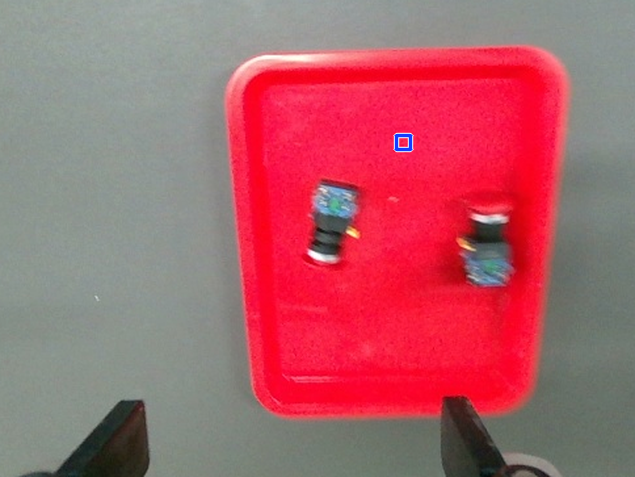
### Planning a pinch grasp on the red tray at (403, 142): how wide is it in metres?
Around 0.273 meters

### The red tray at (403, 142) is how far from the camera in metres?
Around 0.436 meters

